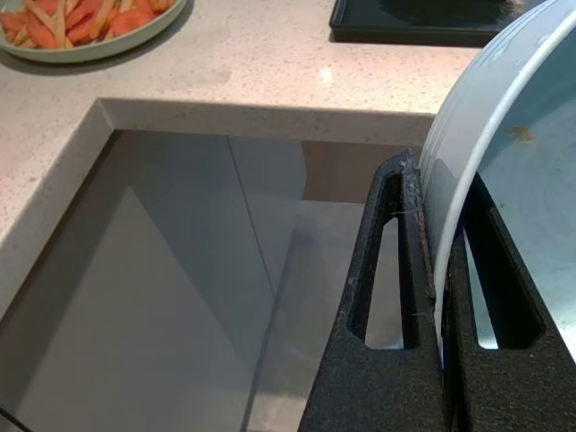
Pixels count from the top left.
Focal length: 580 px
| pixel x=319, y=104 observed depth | 48.8 centimeters |
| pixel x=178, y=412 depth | 77.7 centimeters |
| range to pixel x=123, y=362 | 63.7 centimeters |
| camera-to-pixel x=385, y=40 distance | 53.2 centimeters |
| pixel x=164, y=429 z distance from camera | 74.6 centimeters |
